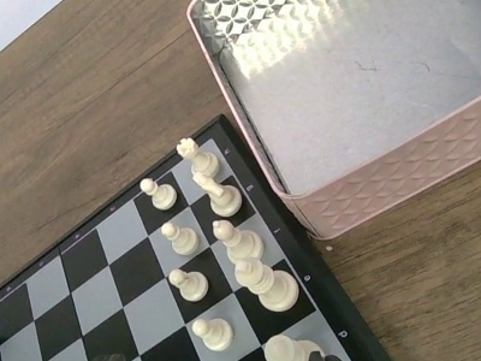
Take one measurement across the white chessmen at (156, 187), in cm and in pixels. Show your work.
True span ≈ 2.2 cm
Opposite edges: (149, 178), (171, 206)
Span in pixels = √((171 - 149)² + (206 - 178)²) = 36 px
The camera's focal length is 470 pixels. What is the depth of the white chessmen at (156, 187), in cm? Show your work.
Depth = focal length · true span / span in pixels = 470 · 2.2 / 36 = 28.7 cm
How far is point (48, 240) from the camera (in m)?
0.35
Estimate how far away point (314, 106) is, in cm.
28.0
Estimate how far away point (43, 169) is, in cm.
38.9
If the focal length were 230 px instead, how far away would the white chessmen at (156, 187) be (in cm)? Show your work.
Depth = focal length · true span / span in pixels = 230 · 2.2 / 36 = 14.1 cm
